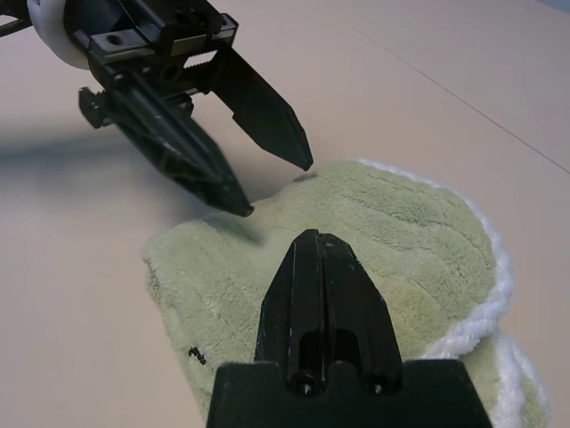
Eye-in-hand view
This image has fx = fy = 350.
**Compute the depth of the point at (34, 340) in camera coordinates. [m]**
About 0.16 meters from the camera.

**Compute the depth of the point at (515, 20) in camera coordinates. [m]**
About 0.72 meters from the camera.

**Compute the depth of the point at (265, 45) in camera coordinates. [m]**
About 0.43 meters from the camera.

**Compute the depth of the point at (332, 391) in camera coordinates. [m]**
About 0.06 meters from the camera.

